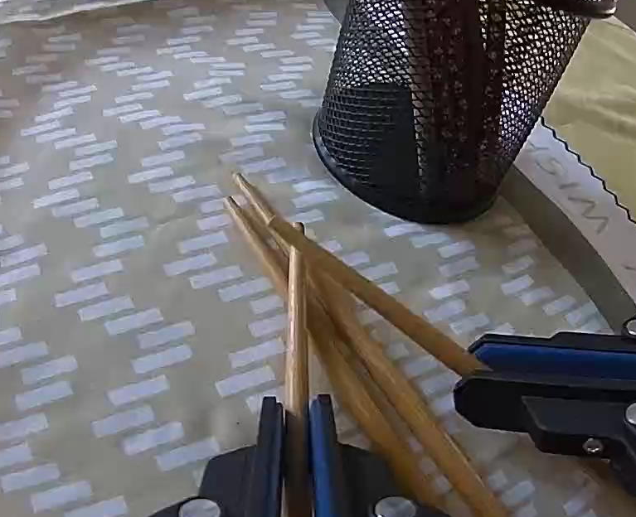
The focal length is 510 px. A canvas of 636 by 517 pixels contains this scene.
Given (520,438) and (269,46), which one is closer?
(520,438)

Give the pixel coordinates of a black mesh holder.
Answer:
[423, 77]

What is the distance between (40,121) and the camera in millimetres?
177

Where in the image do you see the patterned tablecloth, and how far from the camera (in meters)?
(0, 243), 0.141 meters

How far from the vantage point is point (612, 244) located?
202 millimetres

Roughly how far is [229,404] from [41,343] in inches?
2.18

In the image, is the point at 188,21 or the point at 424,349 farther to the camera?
the point at 188,21

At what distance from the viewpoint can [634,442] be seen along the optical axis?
9.0 cm

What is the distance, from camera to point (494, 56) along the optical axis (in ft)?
0.435

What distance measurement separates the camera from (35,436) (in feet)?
0.361

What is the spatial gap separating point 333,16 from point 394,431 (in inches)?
8.91

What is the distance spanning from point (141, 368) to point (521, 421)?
0.329 ft

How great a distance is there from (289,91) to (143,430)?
0.155 m

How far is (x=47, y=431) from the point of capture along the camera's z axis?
0.367ft

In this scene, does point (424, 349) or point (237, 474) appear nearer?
point (237, 474)

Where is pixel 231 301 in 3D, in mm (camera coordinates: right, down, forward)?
(-25, 13, 147)

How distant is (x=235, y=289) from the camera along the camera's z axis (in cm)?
15.0

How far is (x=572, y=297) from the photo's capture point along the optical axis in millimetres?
177

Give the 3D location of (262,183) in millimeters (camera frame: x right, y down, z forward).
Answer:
(-19, -27, 179)
